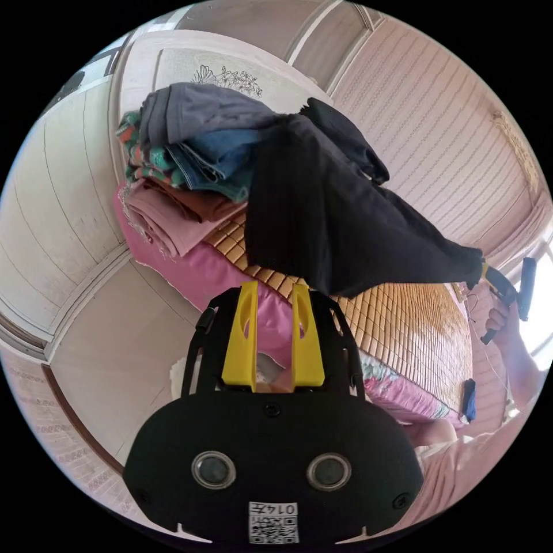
### If I'm looking through this camera, how far away is the point at x=249, y=276?
A) 30.0 cm B) 117.8 cm C) 59.4 cm D) 15.1 cm
A)

